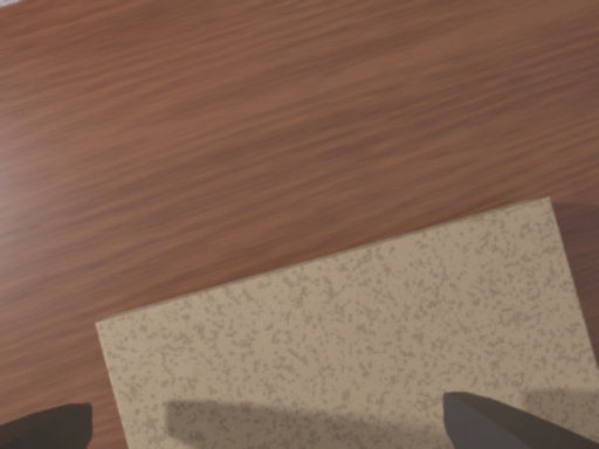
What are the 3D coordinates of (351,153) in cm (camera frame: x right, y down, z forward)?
(2.1, -2.8, 21.1)

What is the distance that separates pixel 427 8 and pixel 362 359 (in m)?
0.140

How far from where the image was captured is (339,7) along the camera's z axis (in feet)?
0.696

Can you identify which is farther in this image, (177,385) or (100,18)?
(100,18)

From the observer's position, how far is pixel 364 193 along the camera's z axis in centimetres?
21.1

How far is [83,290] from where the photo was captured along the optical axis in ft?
0.673

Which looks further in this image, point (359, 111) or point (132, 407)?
point (359, 111)

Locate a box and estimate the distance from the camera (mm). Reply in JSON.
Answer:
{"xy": [363, 344], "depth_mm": 188}

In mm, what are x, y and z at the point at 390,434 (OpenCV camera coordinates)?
(32, 74, 187)

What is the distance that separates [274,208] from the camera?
209 mm

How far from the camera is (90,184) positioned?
206 millimetres

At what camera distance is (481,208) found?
21.3cm

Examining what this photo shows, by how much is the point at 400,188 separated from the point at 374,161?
1.5cm

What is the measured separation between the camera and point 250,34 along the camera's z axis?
0.210 meters

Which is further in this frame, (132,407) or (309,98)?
(309,98)

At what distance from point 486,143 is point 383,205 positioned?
0.049 m

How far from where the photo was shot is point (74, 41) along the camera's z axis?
0.207m

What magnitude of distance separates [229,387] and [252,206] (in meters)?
0.069
